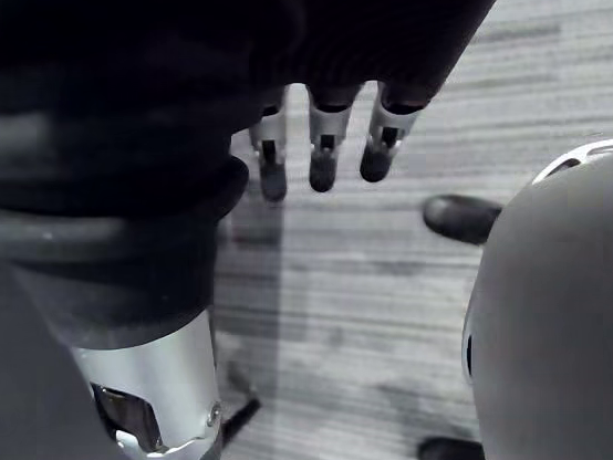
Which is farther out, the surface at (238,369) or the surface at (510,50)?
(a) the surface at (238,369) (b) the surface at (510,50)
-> (a)
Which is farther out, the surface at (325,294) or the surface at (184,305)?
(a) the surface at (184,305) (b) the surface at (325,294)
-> (b)
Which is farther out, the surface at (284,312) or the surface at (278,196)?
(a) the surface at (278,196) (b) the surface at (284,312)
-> (b)
